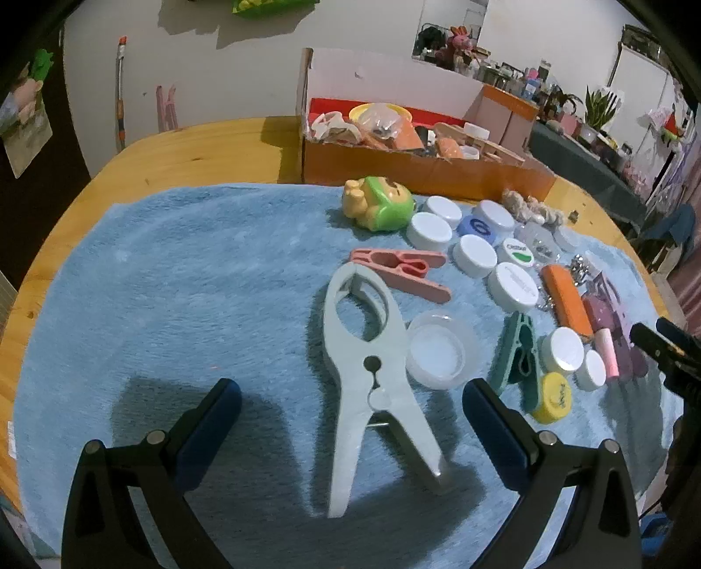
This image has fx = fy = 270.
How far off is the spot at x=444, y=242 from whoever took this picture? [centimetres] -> 16.8 cm
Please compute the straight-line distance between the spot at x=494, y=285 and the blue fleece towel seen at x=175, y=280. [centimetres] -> 20.4 cm
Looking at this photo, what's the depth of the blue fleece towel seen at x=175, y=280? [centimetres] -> 13.9 cm
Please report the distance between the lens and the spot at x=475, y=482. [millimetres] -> 97 mm
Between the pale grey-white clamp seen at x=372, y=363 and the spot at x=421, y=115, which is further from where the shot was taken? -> The spot at x=421, y=115
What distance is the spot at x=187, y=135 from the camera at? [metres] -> 0.280 m
